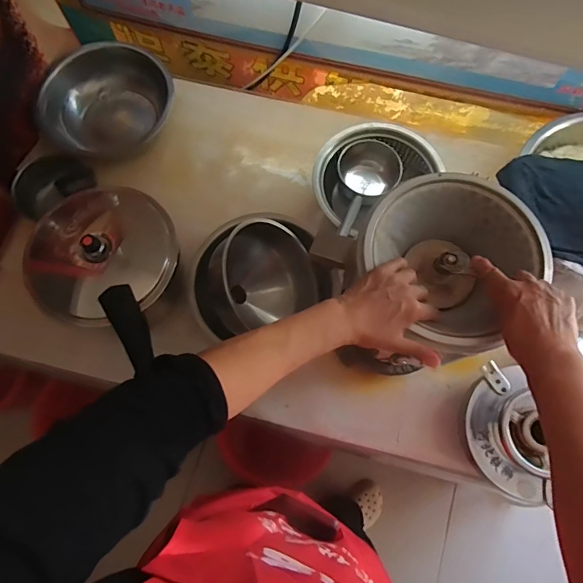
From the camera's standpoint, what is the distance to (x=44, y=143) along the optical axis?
103.2 centimetres

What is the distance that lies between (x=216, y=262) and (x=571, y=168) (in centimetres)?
80.1

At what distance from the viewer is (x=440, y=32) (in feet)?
3.057

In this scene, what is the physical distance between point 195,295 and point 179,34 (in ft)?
2.404

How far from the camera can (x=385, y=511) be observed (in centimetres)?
134.9

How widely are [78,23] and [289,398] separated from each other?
1163 millimetres

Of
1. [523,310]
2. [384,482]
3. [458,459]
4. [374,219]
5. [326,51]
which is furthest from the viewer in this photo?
[384,482]

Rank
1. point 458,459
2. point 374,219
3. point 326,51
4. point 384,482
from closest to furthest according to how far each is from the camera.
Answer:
1. point 374,219
2. point 458,459
3. point 326,51
4. point 384,482

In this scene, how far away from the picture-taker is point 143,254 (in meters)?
0.887

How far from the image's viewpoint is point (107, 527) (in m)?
0.254

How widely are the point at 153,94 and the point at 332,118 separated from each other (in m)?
0.479

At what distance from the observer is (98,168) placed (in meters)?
1.040

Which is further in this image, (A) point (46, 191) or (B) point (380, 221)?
(A) point (46, 191)

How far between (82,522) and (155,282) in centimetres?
57.4

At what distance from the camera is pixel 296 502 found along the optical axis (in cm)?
51.8

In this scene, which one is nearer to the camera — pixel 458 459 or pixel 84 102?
pixel 458 459

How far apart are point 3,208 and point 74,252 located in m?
0.322

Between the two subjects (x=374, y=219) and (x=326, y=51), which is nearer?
(x=374, y=219)

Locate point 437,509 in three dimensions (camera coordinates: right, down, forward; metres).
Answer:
(0.458, 0.684, 1.316)

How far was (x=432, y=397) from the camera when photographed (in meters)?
0.906

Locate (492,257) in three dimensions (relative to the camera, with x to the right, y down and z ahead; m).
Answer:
(0.272, -0.046, 0.567)

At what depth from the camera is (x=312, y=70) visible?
1.070 meters

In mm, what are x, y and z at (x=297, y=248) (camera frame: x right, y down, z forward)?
(14, -93, 917)
